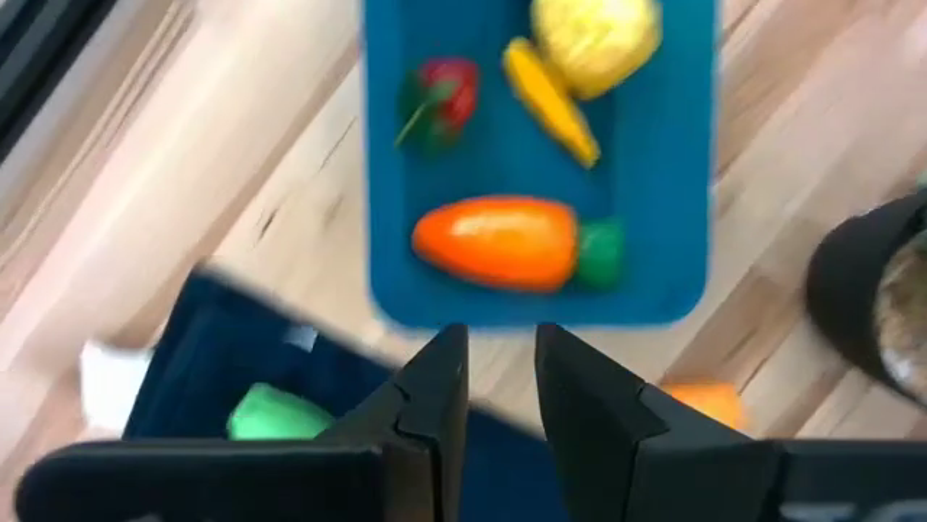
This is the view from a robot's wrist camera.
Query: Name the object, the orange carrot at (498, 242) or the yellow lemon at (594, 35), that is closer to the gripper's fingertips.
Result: the orange carrot
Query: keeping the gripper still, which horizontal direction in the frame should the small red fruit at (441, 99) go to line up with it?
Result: right
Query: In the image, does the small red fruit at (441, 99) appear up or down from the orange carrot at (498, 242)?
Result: up
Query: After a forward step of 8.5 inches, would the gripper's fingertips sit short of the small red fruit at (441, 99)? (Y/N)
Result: N
